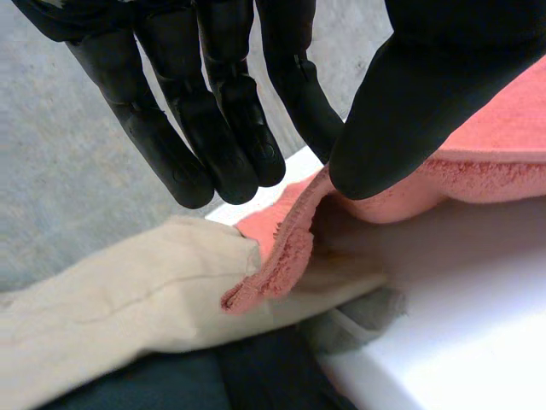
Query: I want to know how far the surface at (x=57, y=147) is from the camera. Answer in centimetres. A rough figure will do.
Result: 54 centimetres.
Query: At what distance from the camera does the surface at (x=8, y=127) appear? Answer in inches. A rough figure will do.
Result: 20 inches.
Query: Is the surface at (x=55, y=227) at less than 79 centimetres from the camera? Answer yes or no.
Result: Yes.
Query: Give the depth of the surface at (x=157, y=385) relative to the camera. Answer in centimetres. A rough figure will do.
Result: 18 centimetres.
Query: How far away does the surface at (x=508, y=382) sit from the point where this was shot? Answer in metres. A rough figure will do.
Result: 0.18 metres.
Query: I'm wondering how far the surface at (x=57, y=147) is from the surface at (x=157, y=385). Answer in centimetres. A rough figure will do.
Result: 51 centimetres.
